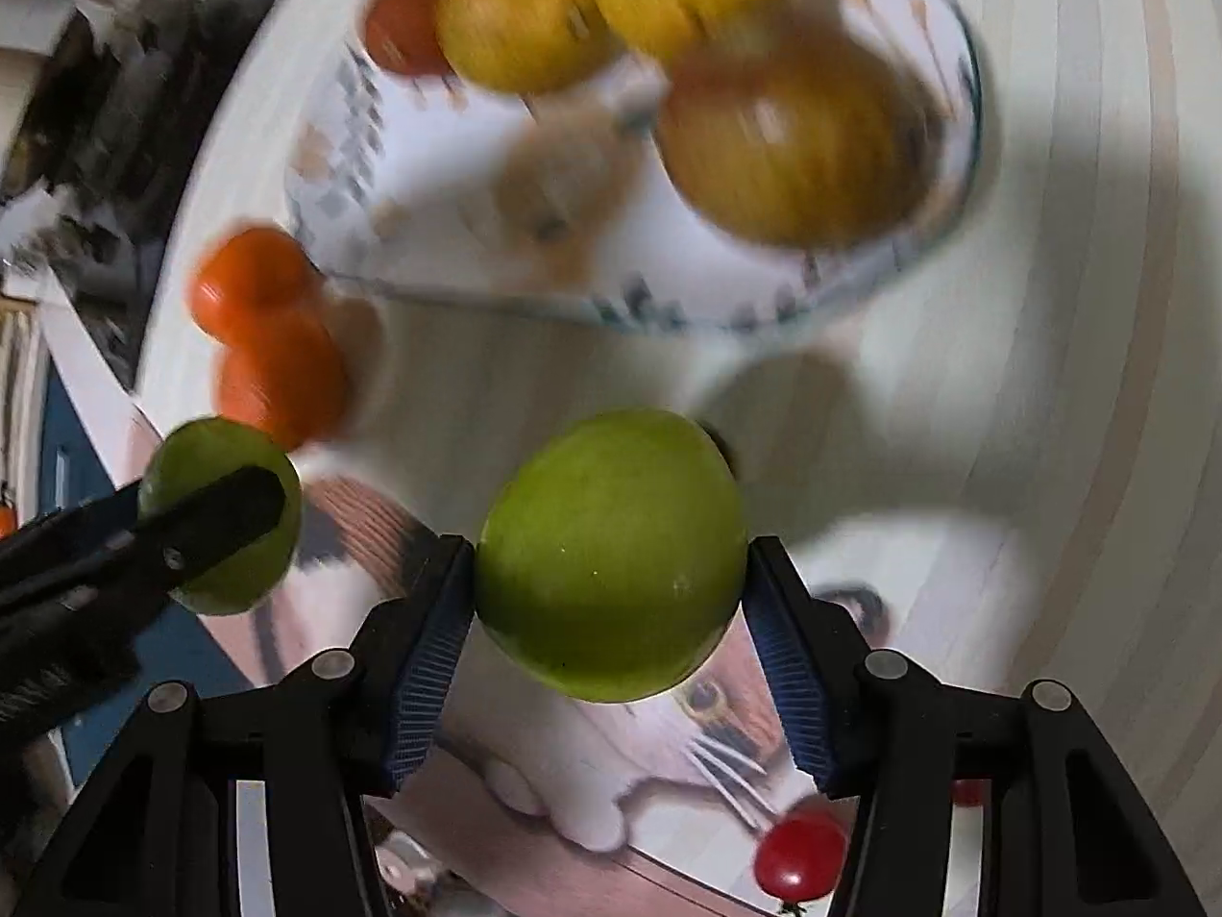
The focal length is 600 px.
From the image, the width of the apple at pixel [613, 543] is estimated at 5.3cm.
